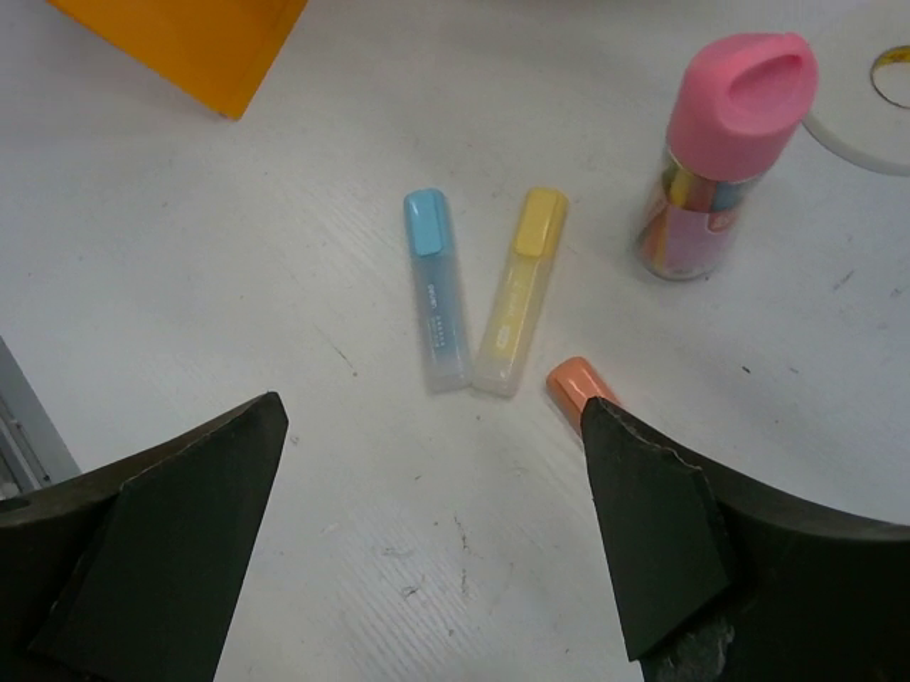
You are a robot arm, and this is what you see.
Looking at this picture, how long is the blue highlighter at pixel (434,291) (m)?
0.116
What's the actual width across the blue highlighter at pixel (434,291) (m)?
0.023
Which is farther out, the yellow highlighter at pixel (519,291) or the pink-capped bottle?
yellow highlighter
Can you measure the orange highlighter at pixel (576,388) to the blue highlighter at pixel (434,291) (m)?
0.091
